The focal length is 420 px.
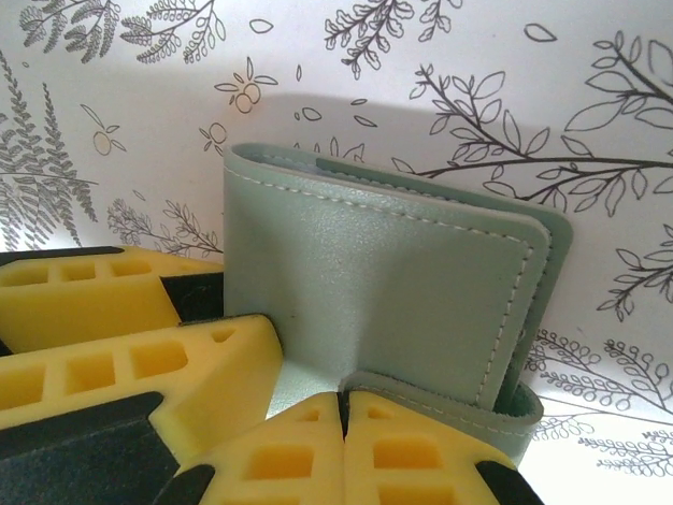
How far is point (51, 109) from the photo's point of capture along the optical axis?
0.483ft

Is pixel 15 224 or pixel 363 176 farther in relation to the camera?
pixel 15 224

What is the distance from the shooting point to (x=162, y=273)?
0.371ft

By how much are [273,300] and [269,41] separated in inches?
2.43

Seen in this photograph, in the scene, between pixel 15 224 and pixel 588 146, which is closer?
pixel 588 146

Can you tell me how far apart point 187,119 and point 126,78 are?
2.5cm

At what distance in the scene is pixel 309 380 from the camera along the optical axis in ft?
0.35

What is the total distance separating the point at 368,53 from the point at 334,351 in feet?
0.22

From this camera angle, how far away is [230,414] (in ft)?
0.28

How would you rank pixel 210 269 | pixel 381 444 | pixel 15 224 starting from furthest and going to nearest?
pixel 15 224 → pixel 210 269 → pixel 381 444

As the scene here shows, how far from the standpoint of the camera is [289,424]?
7.5 centimetres

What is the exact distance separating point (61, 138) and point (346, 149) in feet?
0.38

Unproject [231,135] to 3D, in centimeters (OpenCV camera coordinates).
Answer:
(-2.9, -3.2, 11.4)

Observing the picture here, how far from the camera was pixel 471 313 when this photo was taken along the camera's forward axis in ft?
0.27

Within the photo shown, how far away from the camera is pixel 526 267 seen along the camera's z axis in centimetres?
7.4

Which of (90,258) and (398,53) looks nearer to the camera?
(398,53)

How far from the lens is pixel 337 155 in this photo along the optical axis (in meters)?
0.10

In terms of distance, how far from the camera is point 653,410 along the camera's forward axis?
0.09 metres

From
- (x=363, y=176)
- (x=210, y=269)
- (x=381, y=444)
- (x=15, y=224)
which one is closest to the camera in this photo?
(x=381, y=444)

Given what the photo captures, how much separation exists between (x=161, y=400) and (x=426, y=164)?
0.07m

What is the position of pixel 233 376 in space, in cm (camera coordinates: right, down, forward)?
(-2.1, 2.5, 8.5)

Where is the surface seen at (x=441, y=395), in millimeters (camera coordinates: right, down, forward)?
(23, 31, 90)

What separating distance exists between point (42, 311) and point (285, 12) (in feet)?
0.30
